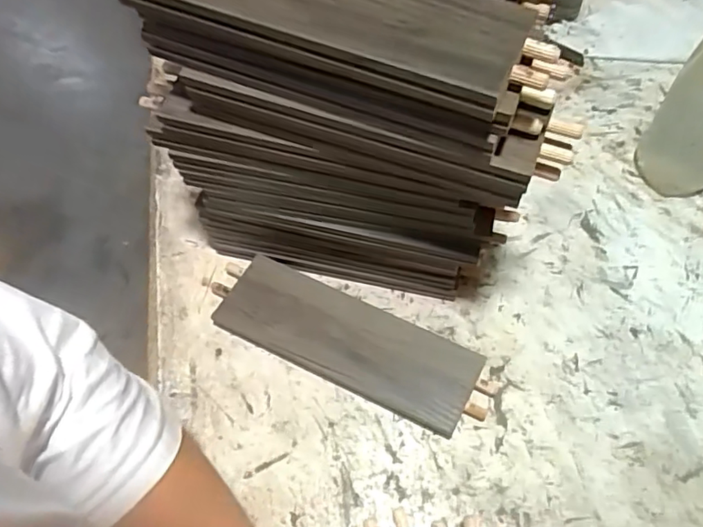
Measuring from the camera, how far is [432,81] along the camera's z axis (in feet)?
0.821

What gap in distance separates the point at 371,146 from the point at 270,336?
0.594ft

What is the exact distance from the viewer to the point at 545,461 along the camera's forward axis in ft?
1.213

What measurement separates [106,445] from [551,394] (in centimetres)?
29.5

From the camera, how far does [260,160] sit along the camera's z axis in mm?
365

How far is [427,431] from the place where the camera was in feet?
1.279

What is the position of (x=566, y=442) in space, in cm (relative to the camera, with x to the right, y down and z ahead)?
(15.6, 13.1, 37.5)

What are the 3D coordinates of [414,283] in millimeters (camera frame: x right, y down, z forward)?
(53, 17, 441)

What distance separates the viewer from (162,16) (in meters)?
0.306

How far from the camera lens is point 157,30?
0.319m

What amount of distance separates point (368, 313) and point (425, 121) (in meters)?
0.191

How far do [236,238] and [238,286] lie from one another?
4.0 centimetres

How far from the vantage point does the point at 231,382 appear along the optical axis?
425 millimetres

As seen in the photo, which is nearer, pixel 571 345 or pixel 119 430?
pixel 119 430

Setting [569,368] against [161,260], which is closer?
[569,368]

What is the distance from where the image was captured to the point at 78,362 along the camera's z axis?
28.2 cm

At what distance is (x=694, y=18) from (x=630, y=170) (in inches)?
8.75

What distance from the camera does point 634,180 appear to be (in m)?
0.495

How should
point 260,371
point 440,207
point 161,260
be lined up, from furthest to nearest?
point 161,260, point 260,371, point 440,207

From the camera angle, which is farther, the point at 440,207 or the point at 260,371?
the point at 260,371

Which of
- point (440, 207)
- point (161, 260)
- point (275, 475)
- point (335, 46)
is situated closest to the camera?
point (335, 46)

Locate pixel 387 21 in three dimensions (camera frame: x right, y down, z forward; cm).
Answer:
(1.8, -11.3, 26.9)
